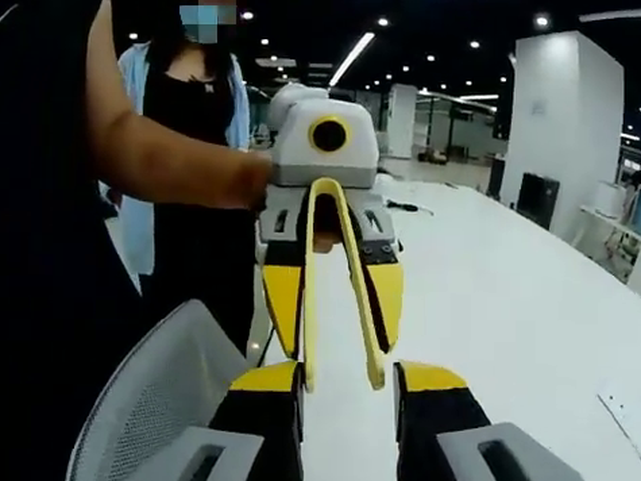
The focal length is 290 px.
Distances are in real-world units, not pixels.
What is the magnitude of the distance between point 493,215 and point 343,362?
3.867 ft

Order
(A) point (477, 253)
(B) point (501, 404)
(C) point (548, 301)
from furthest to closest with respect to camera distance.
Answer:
(A) point (477, 253), (C) point (548, 301), (B) point (501, 404)

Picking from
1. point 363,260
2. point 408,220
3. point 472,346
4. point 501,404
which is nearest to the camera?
point 363,260

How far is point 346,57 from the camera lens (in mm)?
4720

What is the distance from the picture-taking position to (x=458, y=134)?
5147 millimetres

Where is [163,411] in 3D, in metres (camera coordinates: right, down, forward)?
(-0.176, 0.183, 0.235)

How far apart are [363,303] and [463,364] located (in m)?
0.41

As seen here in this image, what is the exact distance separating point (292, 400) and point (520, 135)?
338.8 cm

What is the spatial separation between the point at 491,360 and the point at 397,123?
587.6cm

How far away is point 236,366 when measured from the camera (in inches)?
14.67

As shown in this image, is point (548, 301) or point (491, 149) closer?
point (548, 301)

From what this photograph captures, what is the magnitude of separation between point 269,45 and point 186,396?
5.72 m

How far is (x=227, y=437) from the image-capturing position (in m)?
0.06

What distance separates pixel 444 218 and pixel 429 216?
69mm

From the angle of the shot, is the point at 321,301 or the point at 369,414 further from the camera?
the point at 321,301

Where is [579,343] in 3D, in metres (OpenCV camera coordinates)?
(0.560, 0.234, 0.400)

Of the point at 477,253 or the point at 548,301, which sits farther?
the point at 477,253

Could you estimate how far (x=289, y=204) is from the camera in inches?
7.70

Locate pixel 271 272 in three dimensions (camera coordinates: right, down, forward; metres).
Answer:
(-0.026, 0.017, 0.147)

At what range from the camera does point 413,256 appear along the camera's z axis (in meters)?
0.80

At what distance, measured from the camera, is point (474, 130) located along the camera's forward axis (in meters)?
4.95

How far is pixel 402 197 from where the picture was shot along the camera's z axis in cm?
137.9

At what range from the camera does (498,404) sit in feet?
1.06
